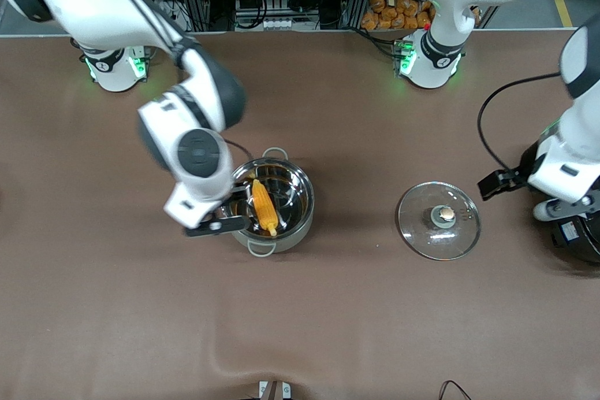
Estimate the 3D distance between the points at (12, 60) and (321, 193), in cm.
118.4
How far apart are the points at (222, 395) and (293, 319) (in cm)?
26.0
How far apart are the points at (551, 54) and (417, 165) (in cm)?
66.8
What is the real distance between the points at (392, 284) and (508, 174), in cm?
50.2
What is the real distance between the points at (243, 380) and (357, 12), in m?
1.934
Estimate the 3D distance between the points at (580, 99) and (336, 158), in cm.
72.2
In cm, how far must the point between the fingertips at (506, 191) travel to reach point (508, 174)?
11.2
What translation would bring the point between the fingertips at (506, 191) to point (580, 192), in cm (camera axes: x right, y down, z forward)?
-3.6, 1.1, -21.4
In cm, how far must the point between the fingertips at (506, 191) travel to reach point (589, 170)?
21.7
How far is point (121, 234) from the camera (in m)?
1.111
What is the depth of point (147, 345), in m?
1.003
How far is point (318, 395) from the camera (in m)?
0.933
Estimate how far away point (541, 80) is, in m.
1.262
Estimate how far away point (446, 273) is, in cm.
104.7
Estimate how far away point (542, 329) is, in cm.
99.4
